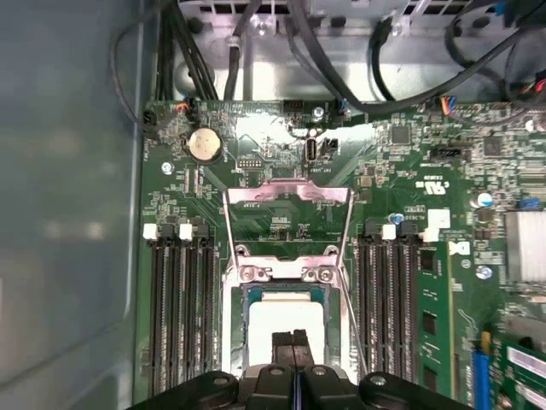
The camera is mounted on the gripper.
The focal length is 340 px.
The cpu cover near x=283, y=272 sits 200 millimetres from the camera.
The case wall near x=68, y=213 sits 142 millimetres from the camera.
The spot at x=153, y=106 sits 216 millimetres from the camera.
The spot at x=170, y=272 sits 202 millimetres from the camera.
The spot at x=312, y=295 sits 198 millimetres from the camera.
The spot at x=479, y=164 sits 211 millimetres from the camera.
